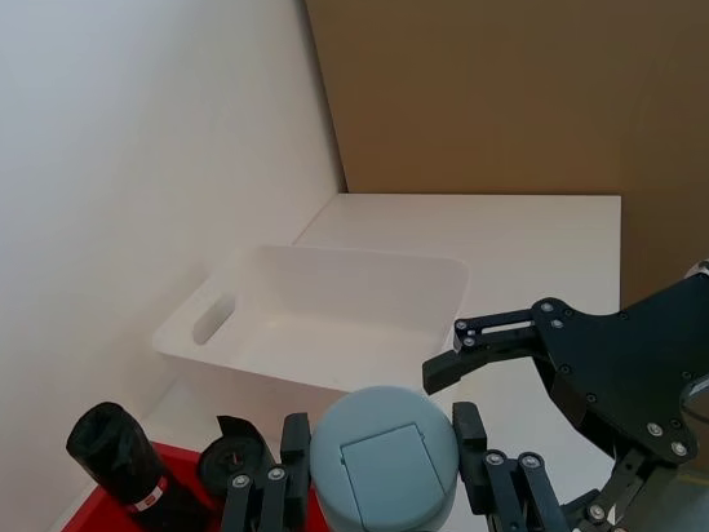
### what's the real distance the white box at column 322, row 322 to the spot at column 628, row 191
approximately 51.2 cm

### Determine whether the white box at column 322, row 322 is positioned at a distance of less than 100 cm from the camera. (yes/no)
yes

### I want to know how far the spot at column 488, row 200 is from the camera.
approximately 85.5 cm

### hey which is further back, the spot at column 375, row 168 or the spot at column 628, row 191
the spot at column 375, row 168

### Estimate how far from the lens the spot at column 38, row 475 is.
approximately 48.4 cm

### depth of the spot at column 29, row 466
approximately 47.6 cm

